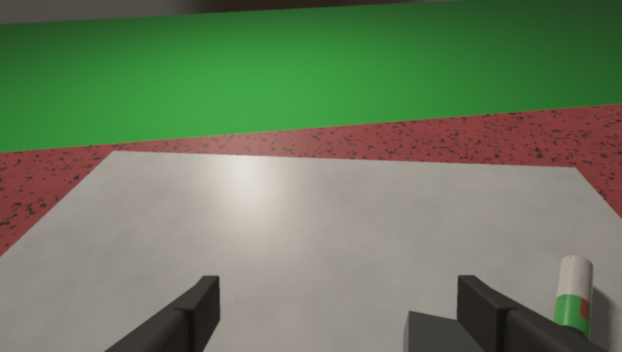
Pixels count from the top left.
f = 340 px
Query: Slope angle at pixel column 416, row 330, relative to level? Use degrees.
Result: 0°
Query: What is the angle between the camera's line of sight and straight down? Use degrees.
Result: 53°
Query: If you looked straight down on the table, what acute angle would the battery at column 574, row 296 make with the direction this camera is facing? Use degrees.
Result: 36°
